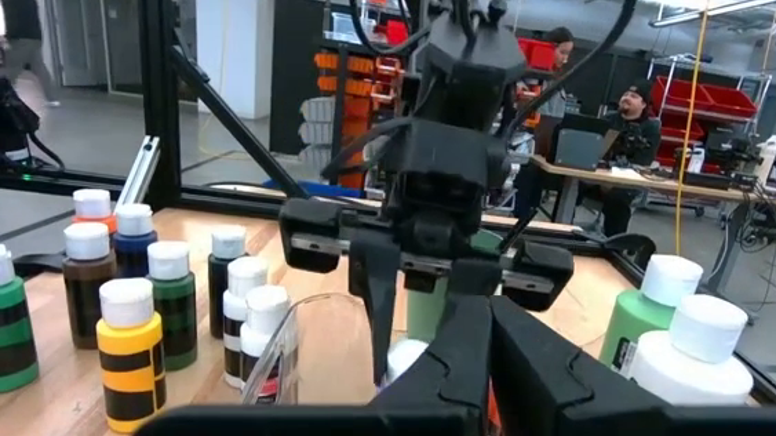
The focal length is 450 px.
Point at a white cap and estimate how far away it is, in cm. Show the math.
Location: (709, 322)
Edge pixels: (693, 356), (719, 298)
Apparent size = √((719 − 693)² + (356 − 298)²) = 64 px
True size ≈ 3.1 cm
Depth = focal length × true size ÷ apparent size = 450 × 3.1 ÷ 64 = 21.8 cm
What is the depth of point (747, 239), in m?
2.820
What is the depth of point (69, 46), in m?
4.524
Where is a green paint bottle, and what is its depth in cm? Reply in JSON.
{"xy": [172, 278], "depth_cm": 33.0}
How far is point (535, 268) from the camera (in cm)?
28.4
